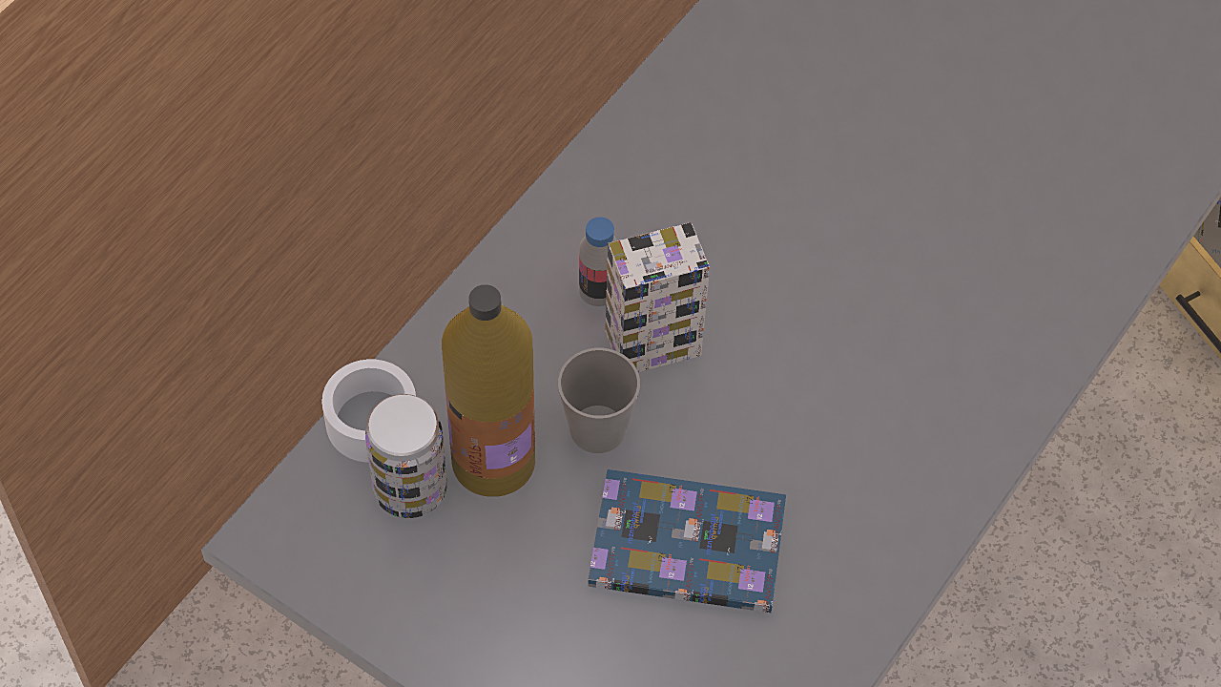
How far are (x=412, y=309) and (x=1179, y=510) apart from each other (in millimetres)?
1151

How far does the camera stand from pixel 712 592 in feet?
7.51

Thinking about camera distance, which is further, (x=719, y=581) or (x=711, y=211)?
(x=711, y=211)

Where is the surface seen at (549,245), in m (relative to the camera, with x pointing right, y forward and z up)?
(-0.067, 2.530, 0.109)

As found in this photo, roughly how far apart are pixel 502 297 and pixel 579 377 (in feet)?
0.57

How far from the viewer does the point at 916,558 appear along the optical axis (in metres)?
2.33

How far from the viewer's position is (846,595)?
230.8 centimetres

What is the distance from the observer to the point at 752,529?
7.641 feet

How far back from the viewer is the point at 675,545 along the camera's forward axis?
2318 mm

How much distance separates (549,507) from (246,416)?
810 millimetres

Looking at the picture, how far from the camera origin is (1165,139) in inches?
103.28

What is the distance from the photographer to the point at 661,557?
2310mm

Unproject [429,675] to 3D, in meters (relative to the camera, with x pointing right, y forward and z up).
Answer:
(-0.179, 2.255, -0.329)

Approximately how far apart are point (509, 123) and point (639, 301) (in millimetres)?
1016

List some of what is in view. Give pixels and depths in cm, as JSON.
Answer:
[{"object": "jar", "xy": [406, 456], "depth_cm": 223.7}, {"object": "bottle", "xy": [594, 260], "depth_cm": 241.7}]

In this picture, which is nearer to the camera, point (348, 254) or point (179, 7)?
point (179, 7)

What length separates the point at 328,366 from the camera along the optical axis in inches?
125.47

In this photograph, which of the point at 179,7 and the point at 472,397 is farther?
the point at 179,7
